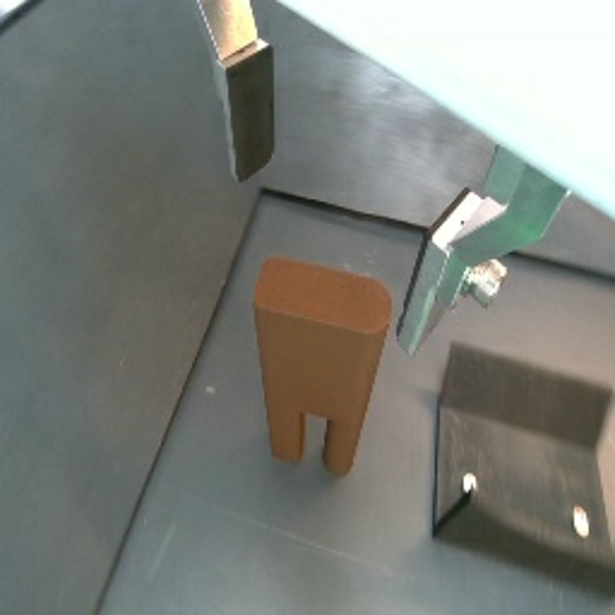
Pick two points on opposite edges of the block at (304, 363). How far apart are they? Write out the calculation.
Physical span ≈ 6.0 cm
Edges: (259, 352), (373, 381)
Span in the image = √((373 − 259)² + (381 − 352)²) = 118 px
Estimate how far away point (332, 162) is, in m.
0.398
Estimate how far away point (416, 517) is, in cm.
27.2
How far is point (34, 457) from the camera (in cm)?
22.7
